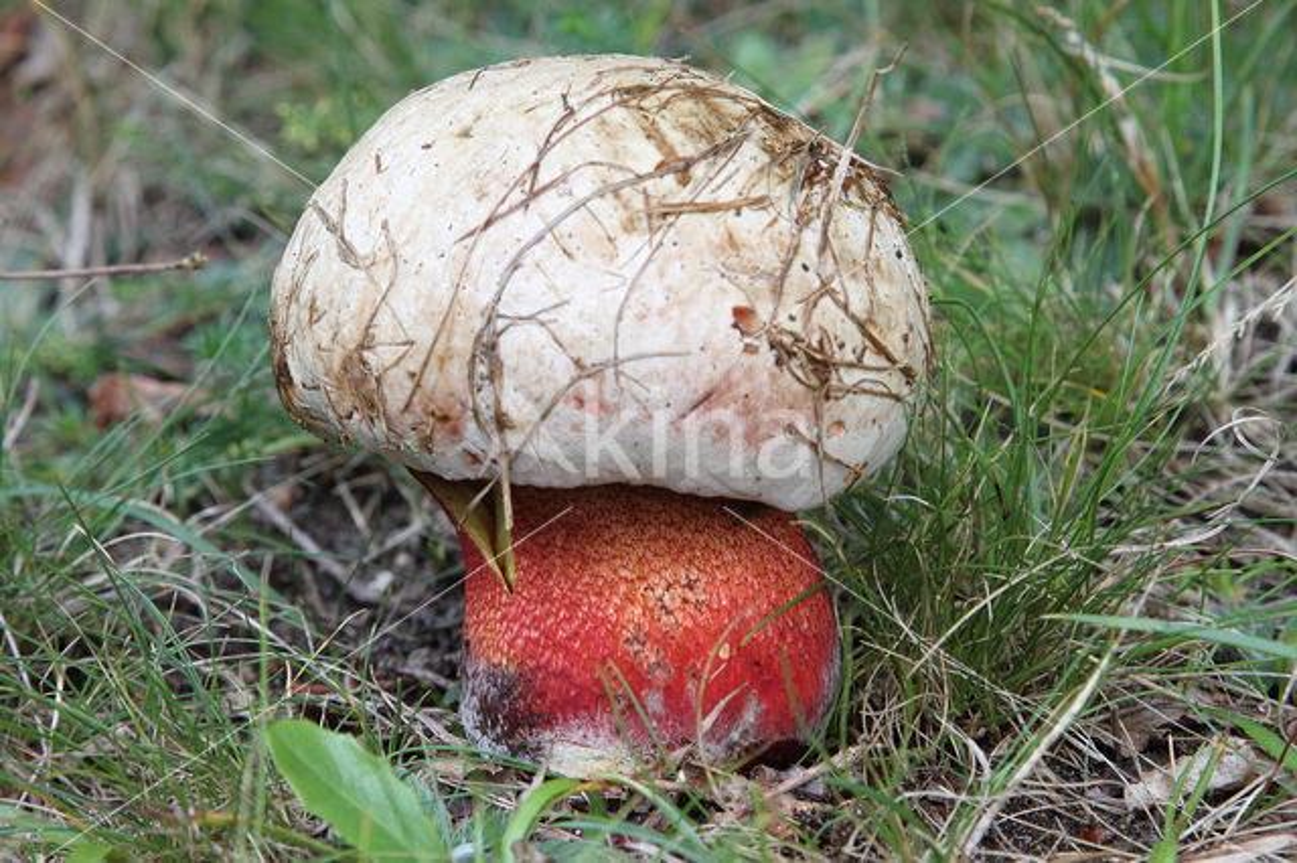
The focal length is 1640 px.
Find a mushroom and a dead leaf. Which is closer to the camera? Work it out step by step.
Mushroom: at (617, 385), depth: about 29.3 cm
Dead leaf: at (1192, 772), depth: about 33.4 cm
Compare the depths: 29.3 < 33.4
Closer to the camera: mushroom
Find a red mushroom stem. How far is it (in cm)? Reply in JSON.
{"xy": [647, 631], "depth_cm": 32.5}
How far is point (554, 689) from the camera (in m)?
0.330
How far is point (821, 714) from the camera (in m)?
0.346
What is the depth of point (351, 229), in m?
0.313
